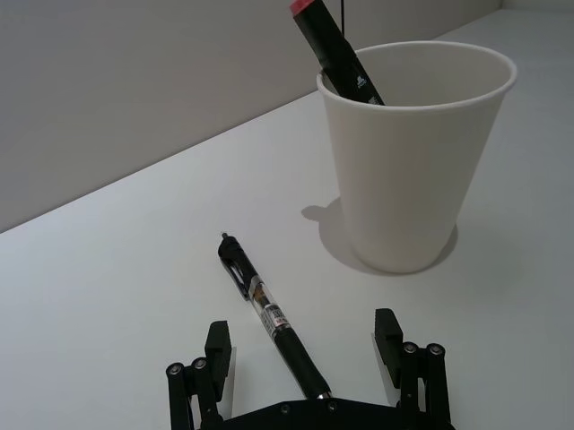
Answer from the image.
(1) So how far away from us is the spot at (287, 57) in this picture? Tell me briefly.
Solution: Around 40.5 centimetres.
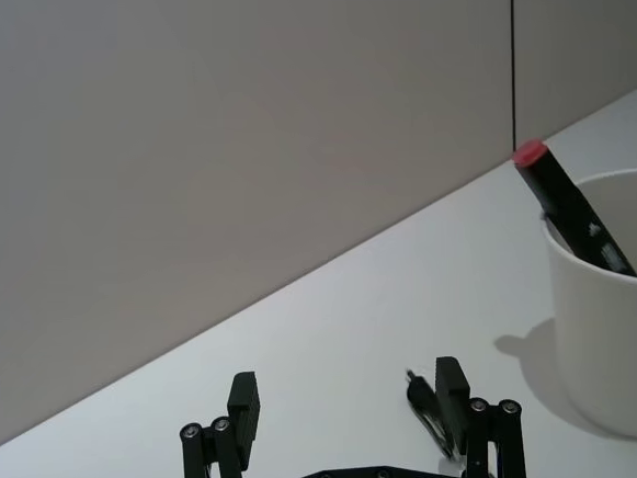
(2) So how far away from us is the spot at (572, 212) in this picture? Tell me briefly.
Solution: Around 19.3 centimetres.
